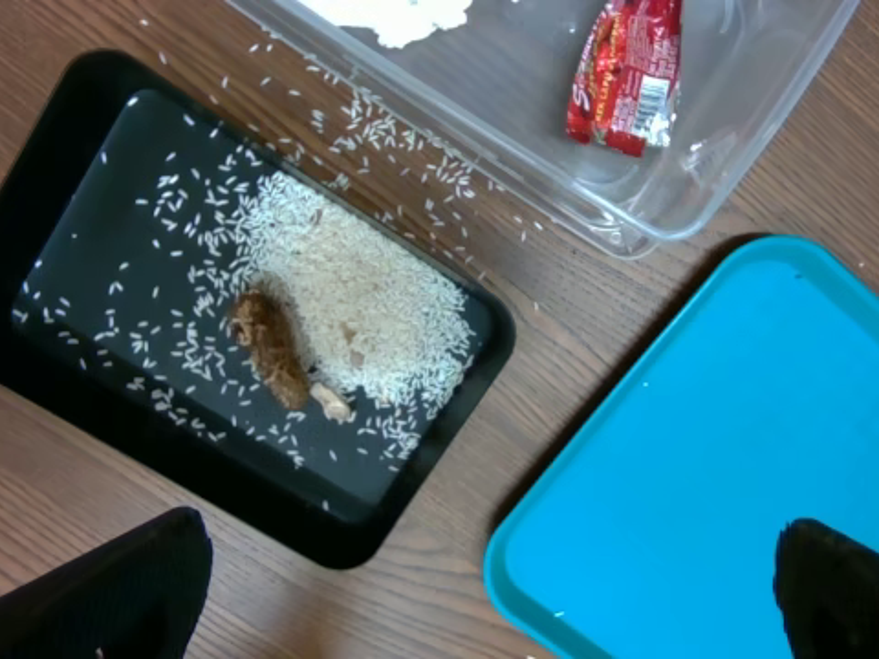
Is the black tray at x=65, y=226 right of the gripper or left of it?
left

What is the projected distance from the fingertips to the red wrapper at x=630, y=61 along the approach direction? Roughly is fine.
28 cm

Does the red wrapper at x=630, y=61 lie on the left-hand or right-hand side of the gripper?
right

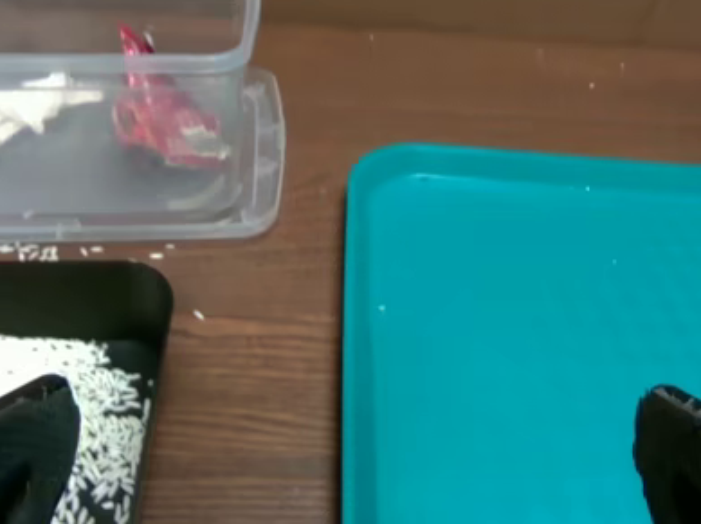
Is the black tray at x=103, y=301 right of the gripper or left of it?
left

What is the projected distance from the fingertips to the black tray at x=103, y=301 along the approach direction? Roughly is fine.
13 cm

